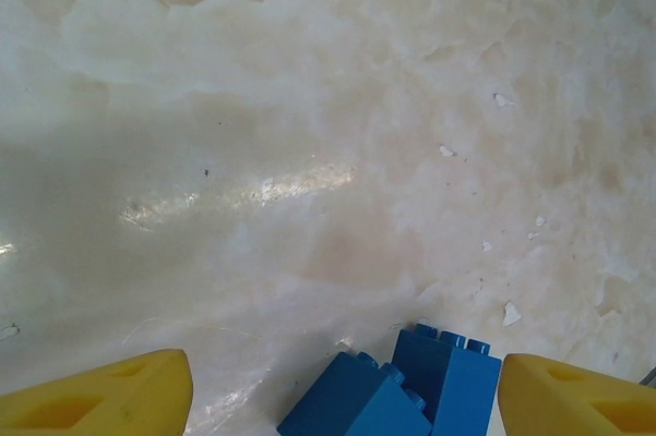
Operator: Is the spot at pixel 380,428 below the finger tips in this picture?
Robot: yes
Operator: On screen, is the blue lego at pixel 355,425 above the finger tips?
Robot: no
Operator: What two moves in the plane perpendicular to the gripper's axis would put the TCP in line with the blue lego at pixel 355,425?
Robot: right 3mm, then down 52mm
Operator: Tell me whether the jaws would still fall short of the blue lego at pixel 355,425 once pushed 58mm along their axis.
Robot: no
